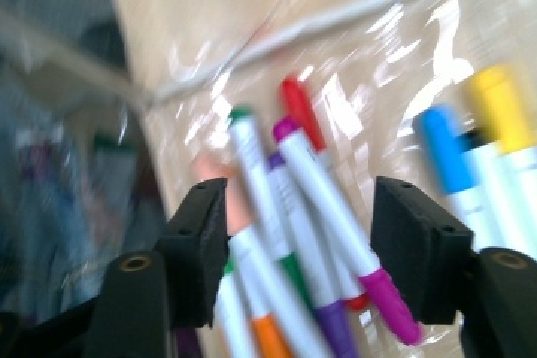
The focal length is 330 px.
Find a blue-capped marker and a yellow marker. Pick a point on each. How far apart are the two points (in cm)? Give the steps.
Blue-capped marker: pixel (443, 143), depth ~ 17.1 cm
Yellow marker: pixel (501, 115), depth ~ 16.6 cm
Offset in the image plane ~ 3.1 cm
Depth offset = 17.1 - 16.6 = 0.5 cm
Straight-line distance = sqrt(offset in the image plane**2 + depth offset**2) = sqrt(3.1**2 + 0.5**2) = 3.1 cm
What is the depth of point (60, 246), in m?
0.221
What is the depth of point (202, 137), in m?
0.201
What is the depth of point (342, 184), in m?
0.191
